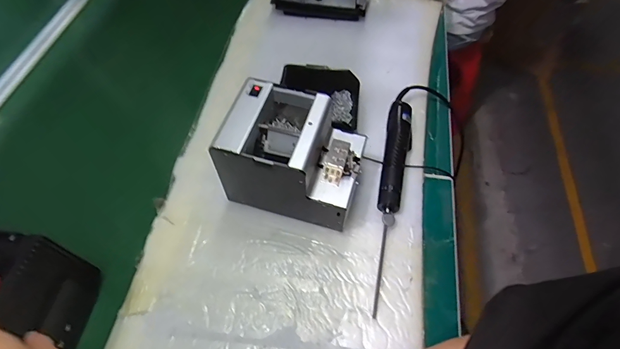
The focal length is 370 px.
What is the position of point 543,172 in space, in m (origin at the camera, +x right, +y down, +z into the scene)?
(0.895, -0.006, 1.415)

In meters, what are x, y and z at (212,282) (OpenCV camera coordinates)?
(-0.132, 0.146, 0.501)

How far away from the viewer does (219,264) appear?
514mm

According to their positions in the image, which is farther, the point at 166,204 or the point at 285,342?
the point at 166,204

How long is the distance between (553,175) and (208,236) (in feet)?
4.58

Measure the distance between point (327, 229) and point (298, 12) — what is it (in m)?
0.50

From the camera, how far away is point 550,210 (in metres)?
1.33

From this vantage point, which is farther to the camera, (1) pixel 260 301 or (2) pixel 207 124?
(2) pixel 207 124

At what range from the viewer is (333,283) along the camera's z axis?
0.50 metres

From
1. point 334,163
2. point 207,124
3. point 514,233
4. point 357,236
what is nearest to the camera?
point 334,163

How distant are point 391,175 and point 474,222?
93.7cm

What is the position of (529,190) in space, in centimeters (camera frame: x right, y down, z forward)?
(82.1, 6.0, 138.3)

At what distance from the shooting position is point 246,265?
0.51 meters

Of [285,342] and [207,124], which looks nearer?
[285,342]

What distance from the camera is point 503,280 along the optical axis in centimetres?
130.5

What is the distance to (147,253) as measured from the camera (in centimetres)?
52.5

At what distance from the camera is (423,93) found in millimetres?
658

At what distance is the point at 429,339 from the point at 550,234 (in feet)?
3.53

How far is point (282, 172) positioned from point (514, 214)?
1.17 m

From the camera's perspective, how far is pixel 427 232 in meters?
0.55

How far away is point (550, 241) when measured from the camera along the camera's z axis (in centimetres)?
128.2

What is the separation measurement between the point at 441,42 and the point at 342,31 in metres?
0.21

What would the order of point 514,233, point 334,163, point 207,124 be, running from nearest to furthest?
point 334,163, point 207,124, point 514,233
